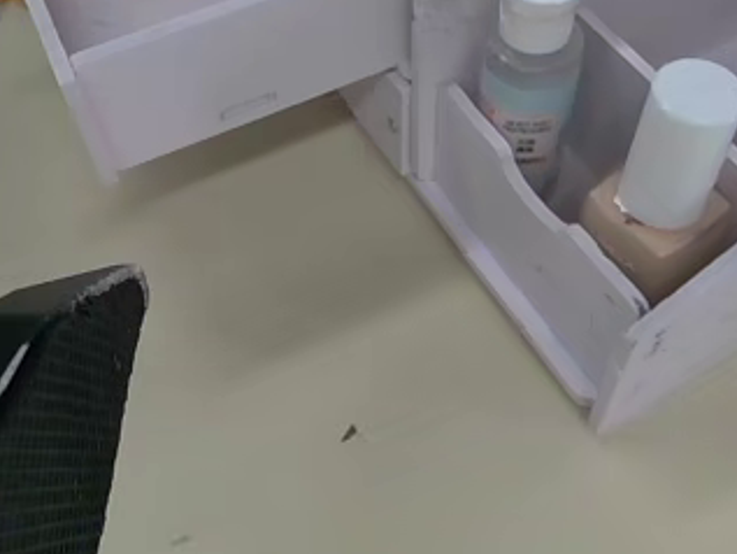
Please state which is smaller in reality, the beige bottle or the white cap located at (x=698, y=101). the white cap
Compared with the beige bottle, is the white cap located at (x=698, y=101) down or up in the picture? up
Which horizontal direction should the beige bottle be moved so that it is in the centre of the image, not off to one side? left
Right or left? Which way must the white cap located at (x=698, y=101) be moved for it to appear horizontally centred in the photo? left
